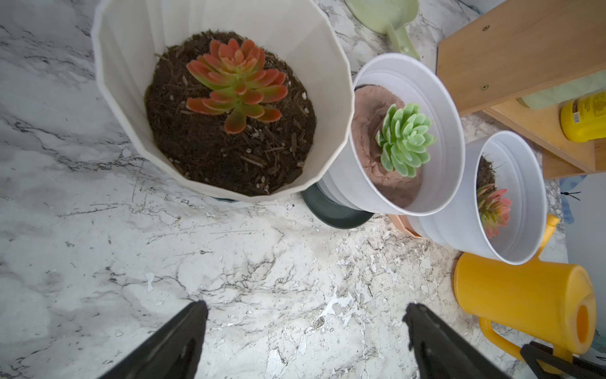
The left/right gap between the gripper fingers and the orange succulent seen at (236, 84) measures 1.8 inches left.
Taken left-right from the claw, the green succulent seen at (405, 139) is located 3.3 inches right.
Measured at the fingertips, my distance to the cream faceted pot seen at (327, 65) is 6.1 inches.
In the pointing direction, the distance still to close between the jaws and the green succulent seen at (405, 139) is 4.7 inches.
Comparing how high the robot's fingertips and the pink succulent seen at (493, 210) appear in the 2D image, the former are lower.
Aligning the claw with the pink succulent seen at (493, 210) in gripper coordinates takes 8.1 inches right and 1.3 inches down.
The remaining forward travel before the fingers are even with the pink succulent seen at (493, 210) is 5.4 inches.
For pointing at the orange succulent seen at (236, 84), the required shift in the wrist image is up.
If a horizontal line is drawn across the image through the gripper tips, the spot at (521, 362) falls below it.
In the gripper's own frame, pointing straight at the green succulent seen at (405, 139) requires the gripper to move up.
